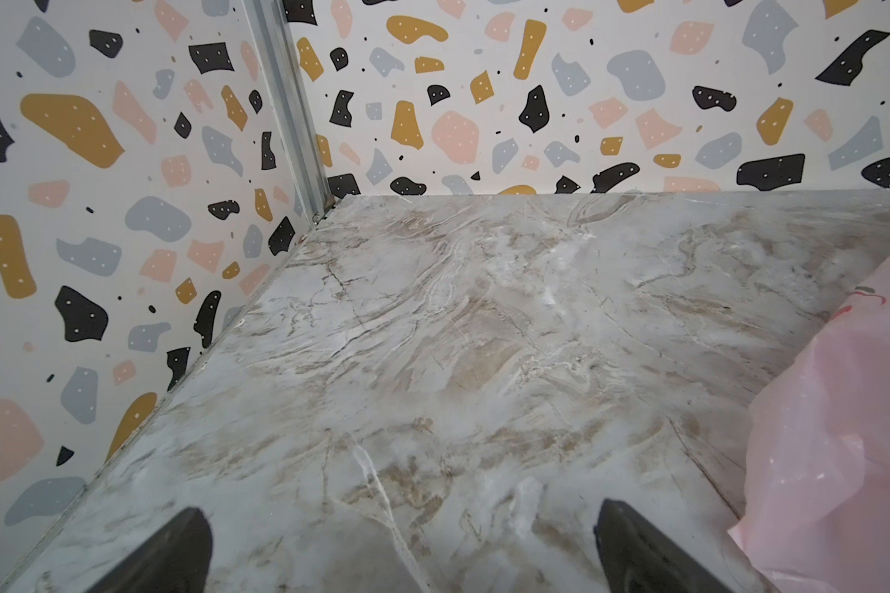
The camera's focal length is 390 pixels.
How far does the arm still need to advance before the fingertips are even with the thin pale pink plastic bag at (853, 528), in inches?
1.7
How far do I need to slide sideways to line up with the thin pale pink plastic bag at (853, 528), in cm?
right by 18.8
